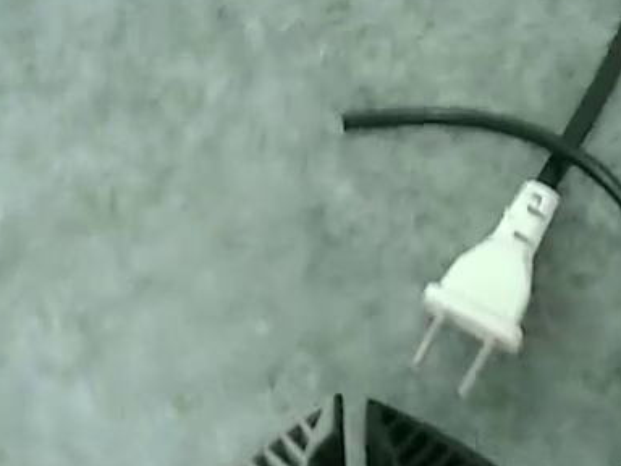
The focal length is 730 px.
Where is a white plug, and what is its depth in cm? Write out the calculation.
Position in the image: (482, 293)
Endpoints: (447, 275), (530, 296)
Size in the image = √((530 - 447)² + (296 - 275)²) = 86 px
Physical size ≈ 1.8 cm
Distance = focal length × physical size / size in the image = 730 × 1.8 / 86 = 15.3 cm
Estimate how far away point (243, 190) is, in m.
0.173
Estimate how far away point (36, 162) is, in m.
0.180
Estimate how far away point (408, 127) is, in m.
0.173
